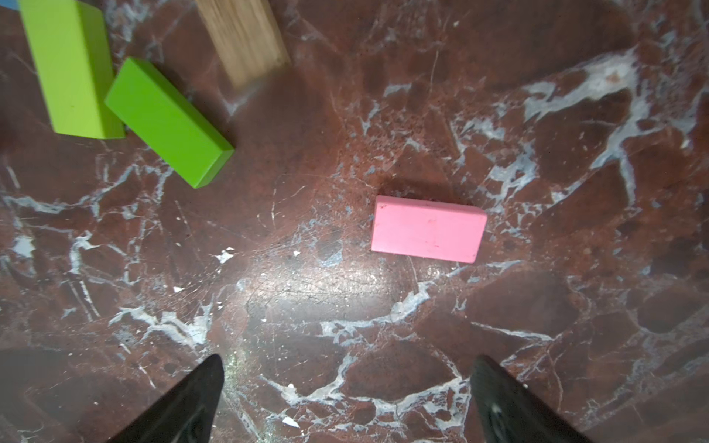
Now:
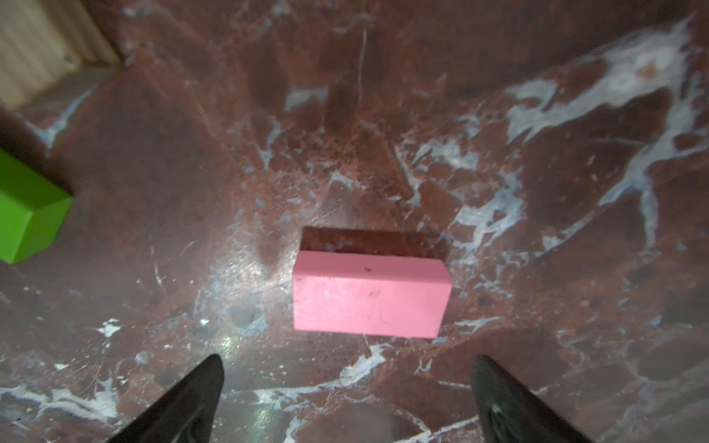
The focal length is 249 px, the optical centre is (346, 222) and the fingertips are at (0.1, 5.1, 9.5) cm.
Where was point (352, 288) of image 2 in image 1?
[417, 216]
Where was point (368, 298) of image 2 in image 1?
[427, 224]
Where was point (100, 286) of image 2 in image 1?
[230, 219]
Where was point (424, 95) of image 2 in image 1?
[471, 89]
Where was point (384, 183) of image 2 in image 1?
[441, 147]
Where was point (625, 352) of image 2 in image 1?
[625, 300]
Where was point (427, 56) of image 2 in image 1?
[474, 66]
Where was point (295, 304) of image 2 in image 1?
[376, 228]
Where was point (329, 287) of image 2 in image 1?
[401, 213]
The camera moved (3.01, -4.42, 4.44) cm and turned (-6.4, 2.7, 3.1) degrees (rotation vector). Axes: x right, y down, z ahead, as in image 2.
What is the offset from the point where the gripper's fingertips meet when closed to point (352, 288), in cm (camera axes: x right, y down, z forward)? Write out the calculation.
In image 1: (417, 216)
Lens distortion: small
Corrected for the turn = (417, 216) rotated by (6.4, -2.7, -3.1) degrees = (404, 185)
Parallax in y = 185 - 288 = -103 px
Pixels from centre = 185 - 222 = -37 px
Depth = (focal length · move down - pixels from centre · move ahead) / parallax = (249 · (-4.42) - (-37) · 4.44) / (-103) = (-1100.58 - (-164.28)) / (-103) = -936.3 / (-103) = 9.1 cm
Right of the camera = (x - centre x) · depth / focal length = (352 - 346) · 9.1 / 249 = 0.2 cm
Down from the camera = (y - centre y) · depth / focal length = (288 - 222) · 9.1 / 249 = 2.4 cm
Offset = (right, down, depth) - fingertips = (0.2, 2.4, 9.1) - (0.1, 5.1, 9.5) = (0.1, -2.7, -0.4) cm
Between the fingers? no
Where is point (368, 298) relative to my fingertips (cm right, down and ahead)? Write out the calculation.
In image 1: (427, 224)
Lens distortion: small
Corrected for the turn = (427, 224) rotated by (6.4, -2.7, -3.1) degrees = (414, 192)
Parallax in y = 192 - 298 = -106 px
Pixels from centre = 192 - 222 = -30 px
Depth = (focal length · move down - pixels from centre · move ahead) / parallax = (249 · (-4.42) - (-30) · 4.44) / (-106) = (-1100.58 - (-133.2)) / (-106) = -967.38 / (-106) = 9.1 cm
Right of the camera ≈ 0.8 cm
Down from the camera ≈ 2.6 cm
Offset = (right, down, depth) - fingertips = (0.8, 2.6, 9.1) - (0.1, 5.1, 9.5) = (0.7, -2.5, -0.4) cm
Between the fingers? no
